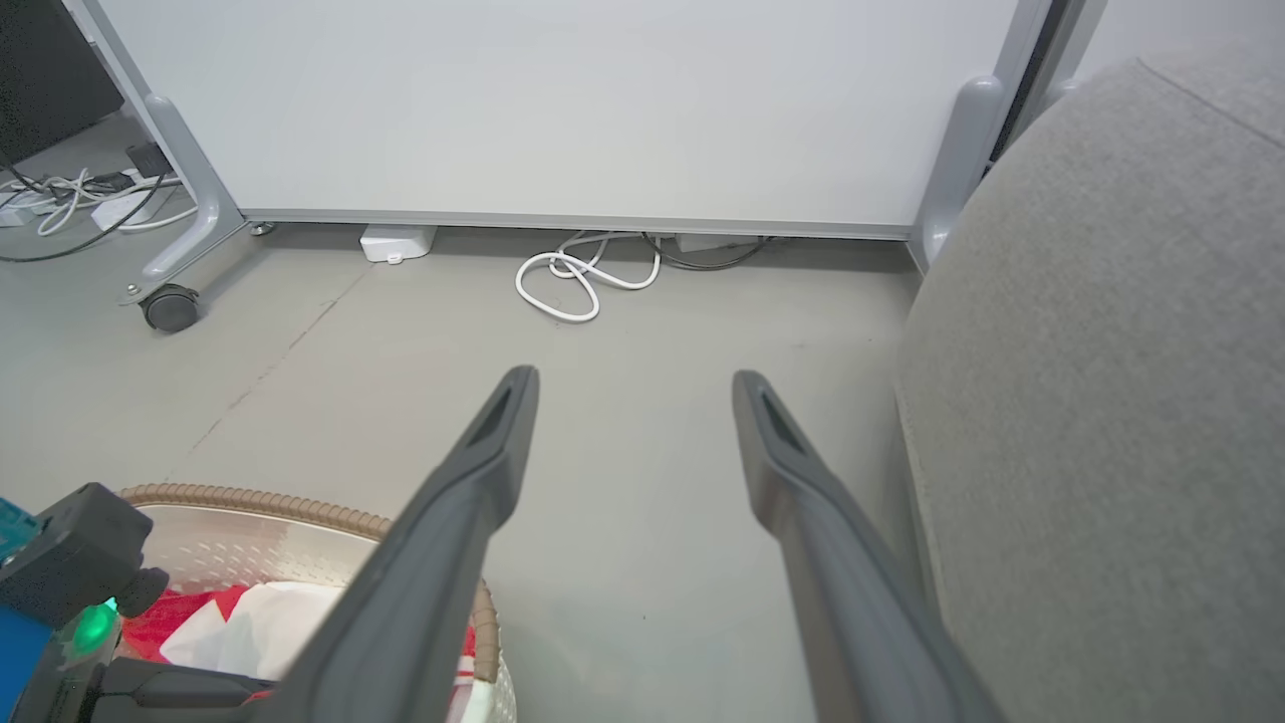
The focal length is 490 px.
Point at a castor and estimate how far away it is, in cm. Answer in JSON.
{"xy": [171, 306], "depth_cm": 62.2}
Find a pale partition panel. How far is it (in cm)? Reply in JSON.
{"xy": [563, 101], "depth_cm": 53.2}
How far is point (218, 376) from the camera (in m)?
0.574
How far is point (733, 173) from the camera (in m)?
0.560
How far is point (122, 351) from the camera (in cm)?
62.0
